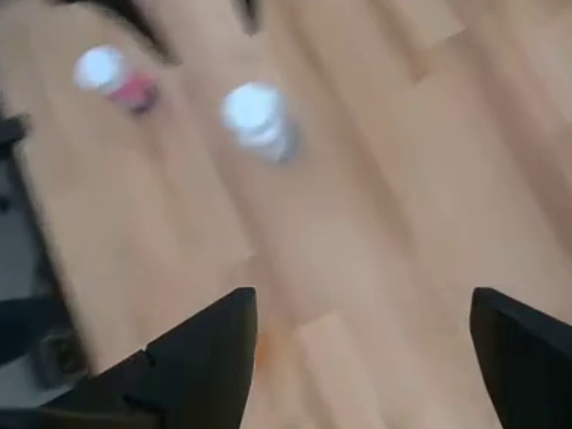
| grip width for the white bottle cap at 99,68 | 45 millimeters. |
